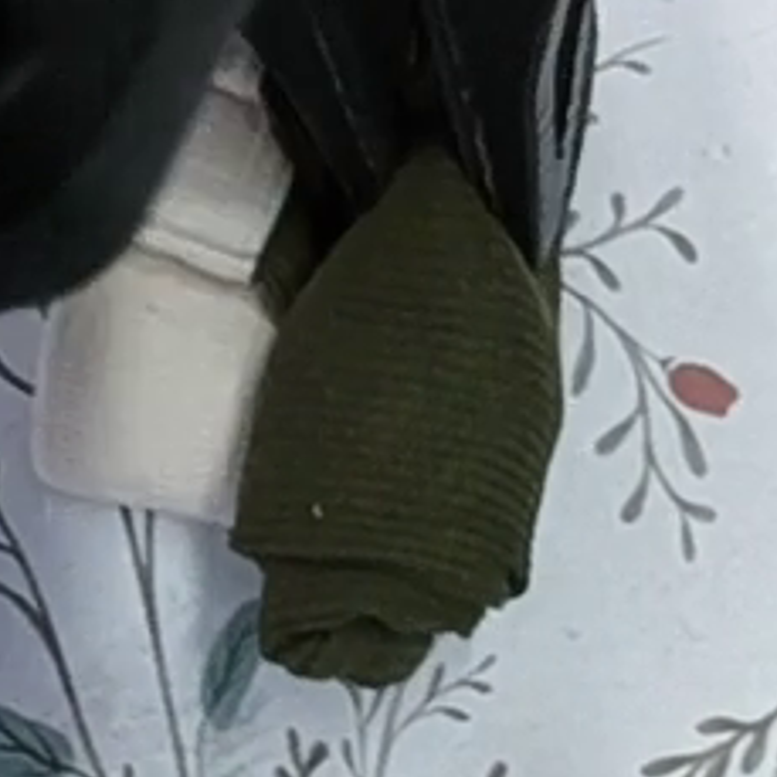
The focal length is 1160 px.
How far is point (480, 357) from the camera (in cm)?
13.4
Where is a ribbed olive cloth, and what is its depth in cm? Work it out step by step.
Location: (408, 405)
Edges: (352, 678), (459, 170)
Span in pixels = √((459 − 352)² + (678 − 170)²) = 519 px
Actual span ≈ 6.2 cm
Depth = focal length × actual span / span in pixels = 1160 × 6.2 / 519 = 13.9 cm
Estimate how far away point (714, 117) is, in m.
0.176
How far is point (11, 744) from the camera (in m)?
0.170
